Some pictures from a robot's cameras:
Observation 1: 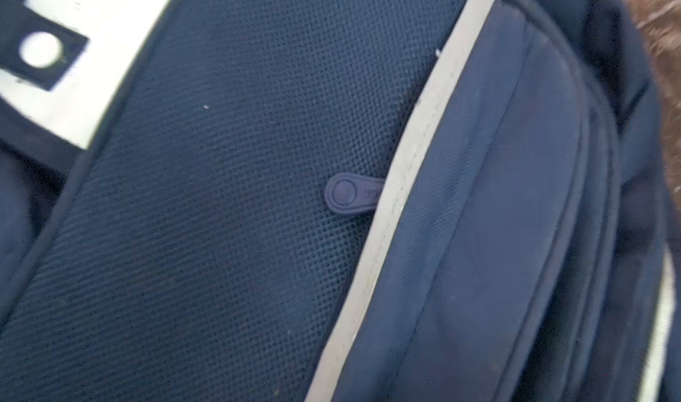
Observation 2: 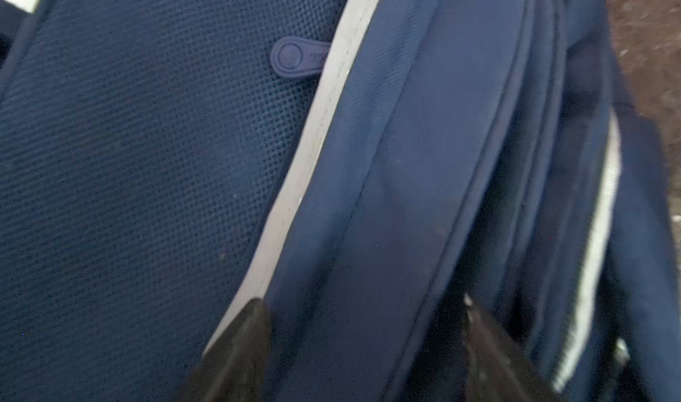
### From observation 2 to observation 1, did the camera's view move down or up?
Up.

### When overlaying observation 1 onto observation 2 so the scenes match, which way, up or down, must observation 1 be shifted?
Up.

